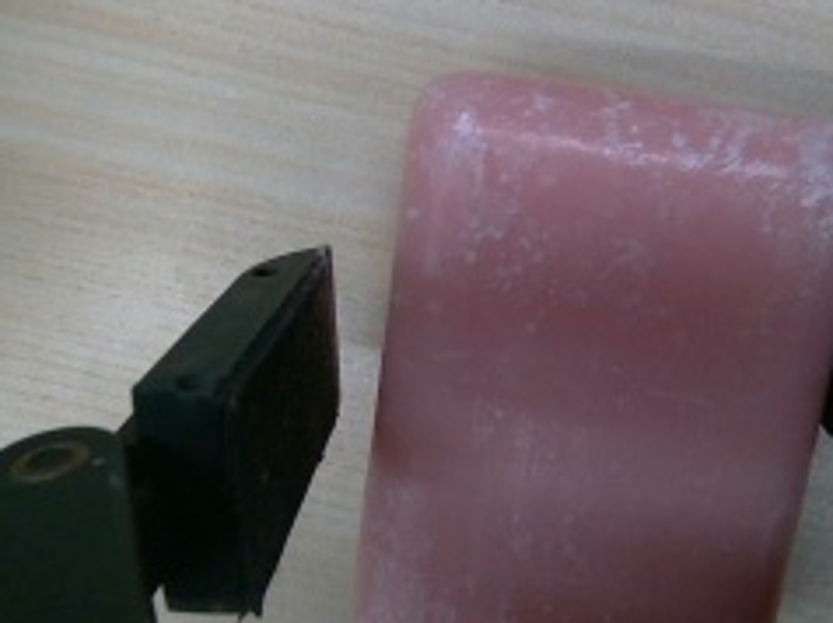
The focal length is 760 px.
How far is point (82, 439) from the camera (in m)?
0.066
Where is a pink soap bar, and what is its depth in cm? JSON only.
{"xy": [631, 225], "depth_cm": 8.2}
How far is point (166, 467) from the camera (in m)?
0.066
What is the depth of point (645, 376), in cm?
8.5
